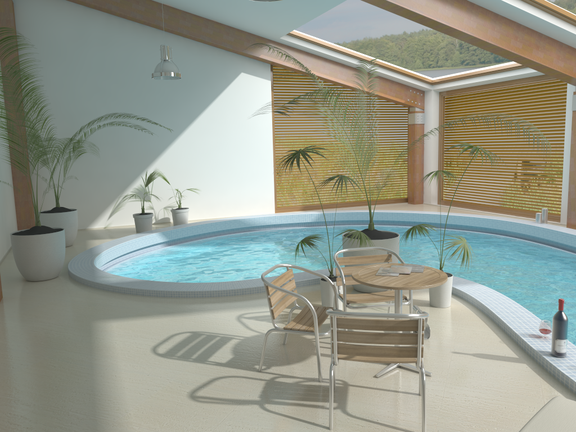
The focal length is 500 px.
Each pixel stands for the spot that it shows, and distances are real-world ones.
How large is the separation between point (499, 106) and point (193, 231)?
767 centimetres

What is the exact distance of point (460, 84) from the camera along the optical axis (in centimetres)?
1217

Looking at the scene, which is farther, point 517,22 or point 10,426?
point 517,22

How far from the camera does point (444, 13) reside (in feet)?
24.6

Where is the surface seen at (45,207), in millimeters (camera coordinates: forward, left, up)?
(10534, 5114, 184)

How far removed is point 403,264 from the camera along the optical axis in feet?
13.2

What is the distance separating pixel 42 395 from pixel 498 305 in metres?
4.07

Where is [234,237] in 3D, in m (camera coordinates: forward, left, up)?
(10.90, 1.17, -0.47)

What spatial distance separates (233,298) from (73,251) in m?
4.23

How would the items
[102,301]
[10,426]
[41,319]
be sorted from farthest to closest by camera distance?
[102,301] > [41,319] > [10,426]

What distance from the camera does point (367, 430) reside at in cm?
297

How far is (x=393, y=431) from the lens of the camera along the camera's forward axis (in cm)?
295

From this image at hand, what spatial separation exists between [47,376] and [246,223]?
7.76 metres

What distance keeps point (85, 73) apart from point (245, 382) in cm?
900

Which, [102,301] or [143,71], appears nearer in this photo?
[102,301]

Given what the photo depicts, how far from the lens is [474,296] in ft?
17.1

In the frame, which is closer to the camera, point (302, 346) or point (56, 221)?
point (302, 346)

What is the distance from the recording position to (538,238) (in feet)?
31.1

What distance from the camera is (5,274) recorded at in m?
7.04

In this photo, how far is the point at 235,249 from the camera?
963 centimetres

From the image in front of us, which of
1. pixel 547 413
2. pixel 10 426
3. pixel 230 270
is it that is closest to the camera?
pixel 547 413

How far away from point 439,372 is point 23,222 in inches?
361

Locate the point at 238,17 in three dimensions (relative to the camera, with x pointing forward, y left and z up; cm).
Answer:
(1055, 105, 420)
